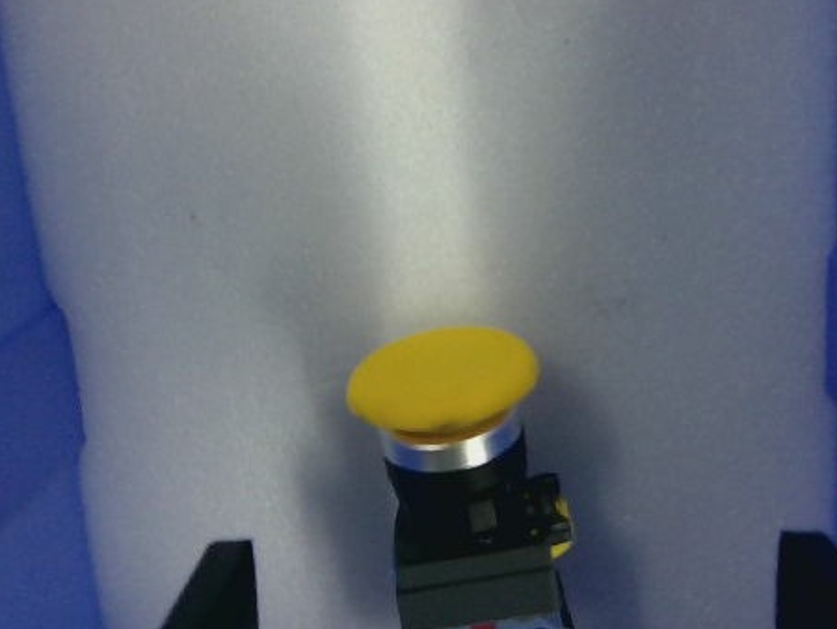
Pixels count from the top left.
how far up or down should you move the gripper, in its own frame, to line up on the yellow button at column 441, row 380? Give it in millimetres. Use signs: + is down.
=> -28
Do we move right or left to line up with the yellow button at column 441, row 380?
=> left
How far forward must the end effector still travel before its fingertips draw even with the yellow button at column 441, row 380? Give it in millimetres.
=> 20
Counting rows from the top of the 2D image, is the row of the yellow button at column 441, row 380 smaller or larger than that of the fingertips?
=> smaller
